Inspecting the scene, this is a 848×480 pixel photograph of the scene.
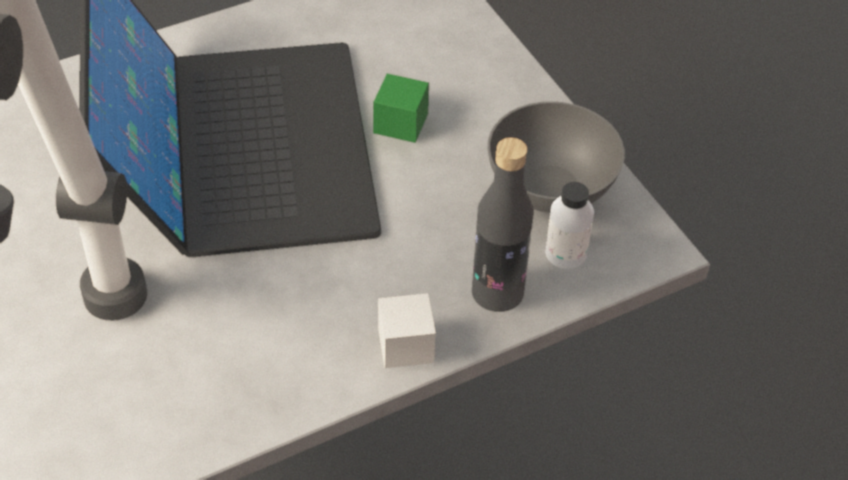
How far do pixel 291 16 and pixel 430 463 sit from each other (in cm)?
73.2

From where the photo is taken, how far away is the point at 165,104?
5.586 ft

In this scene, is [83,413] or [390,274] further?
[390,274]

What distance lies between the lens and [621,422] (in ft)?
7.28

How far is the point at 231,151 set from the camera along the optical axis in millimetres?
1697

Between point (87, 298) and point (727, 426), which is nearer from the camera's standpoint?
point (87, 298)

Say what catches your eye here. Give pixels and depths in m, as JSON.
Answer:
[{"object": "bowl", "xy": [561, 149], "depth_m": 1.710}, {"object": "bottle", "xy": [503, 233], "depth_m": 1.459}]

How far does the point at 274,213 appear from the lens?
1.63 metres

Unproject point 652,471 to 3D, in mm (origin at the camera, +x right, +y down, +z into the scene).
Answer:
(355, 360, 2161)

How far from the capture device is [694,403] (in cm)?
224.6

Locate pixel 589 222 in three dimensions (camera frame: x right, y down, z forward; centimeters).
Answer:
(18.5, -2.0, 155.5)

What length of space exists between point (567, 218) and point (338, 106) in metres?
0.37

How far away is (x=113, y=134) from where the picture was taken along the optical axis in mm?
1517

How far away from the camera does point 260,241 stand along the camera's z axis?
1605 millimetres

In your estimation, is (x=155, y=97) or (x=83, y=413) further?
(x=155, y=97)

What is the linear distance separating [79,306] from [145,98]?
265 millimetres

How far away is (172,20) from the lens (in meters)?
2.83

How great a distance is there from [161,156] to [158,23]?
126.9 cm
